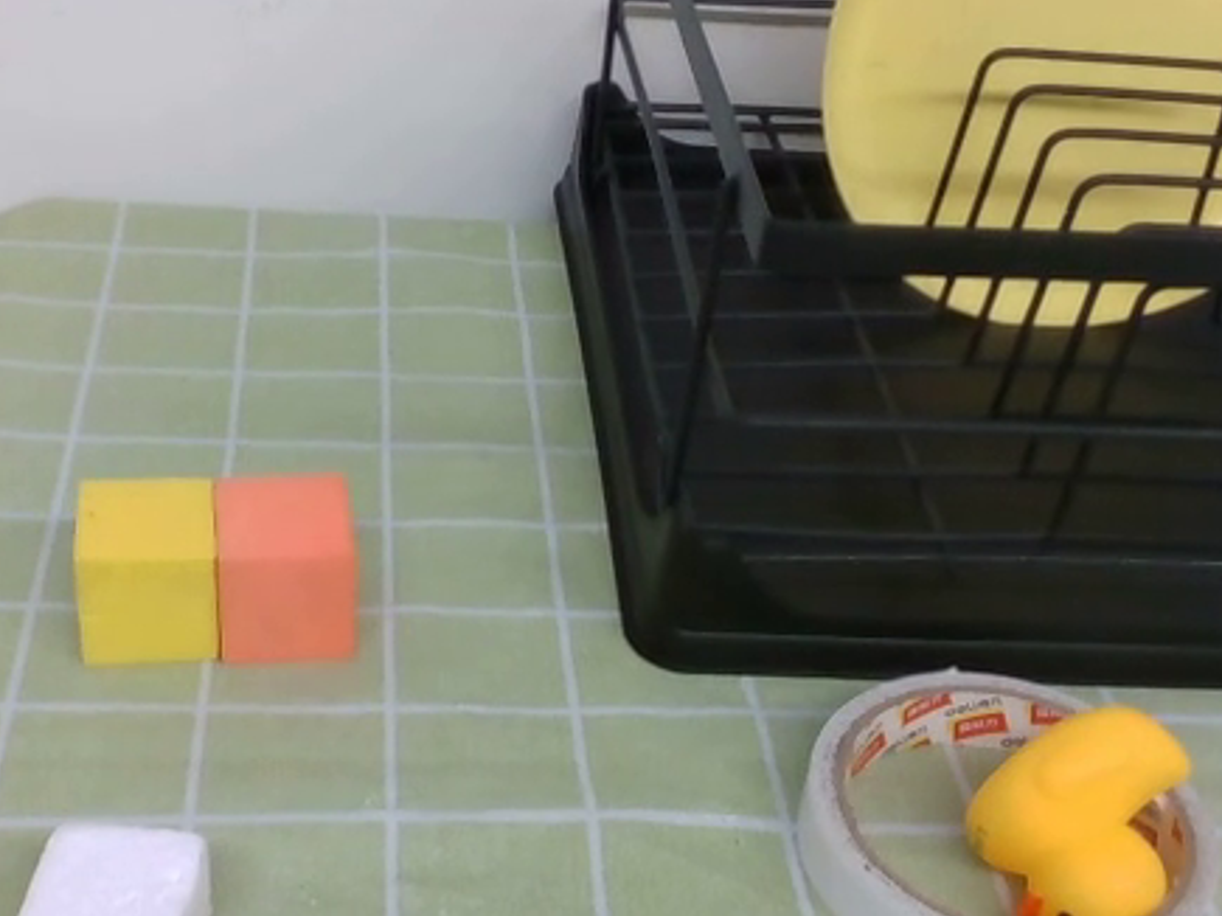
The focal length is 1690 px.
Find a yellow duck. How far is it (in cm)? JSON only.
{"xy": [1074, 813], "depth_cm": 39.9}
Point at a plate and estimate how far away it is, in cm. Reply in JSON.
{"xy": [1068, 71], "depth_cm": 58.5}
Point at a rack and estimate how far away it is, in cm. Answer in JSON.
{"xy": [928, 605], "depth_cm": 47.6}
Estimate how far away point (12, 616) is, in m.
0.49
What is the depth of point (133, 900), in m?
0.37
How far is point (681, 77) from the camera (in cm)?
70.4
